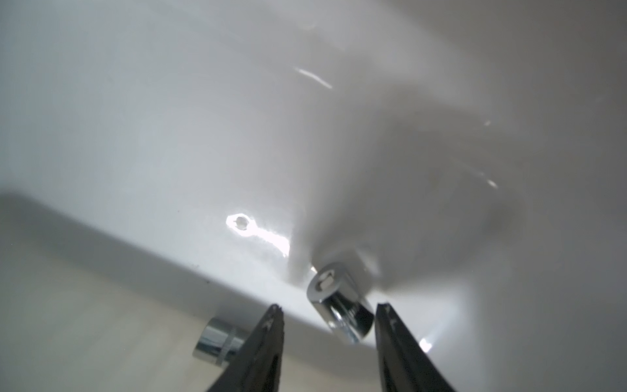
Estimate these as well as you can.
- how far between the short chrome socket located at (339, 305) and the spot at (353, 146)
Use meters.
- roughly 0.062 m
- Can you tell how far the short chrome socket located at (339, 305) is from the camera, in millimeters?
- roughly 94 mm
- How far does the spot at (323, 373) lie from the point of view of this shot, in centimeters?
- roughly 13.0 cm
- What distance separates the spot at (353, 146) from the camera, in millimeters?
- roughly 84 mm
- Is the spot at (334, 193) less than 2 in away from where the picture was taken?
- no
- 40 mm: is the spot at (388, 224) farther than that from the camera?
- yes
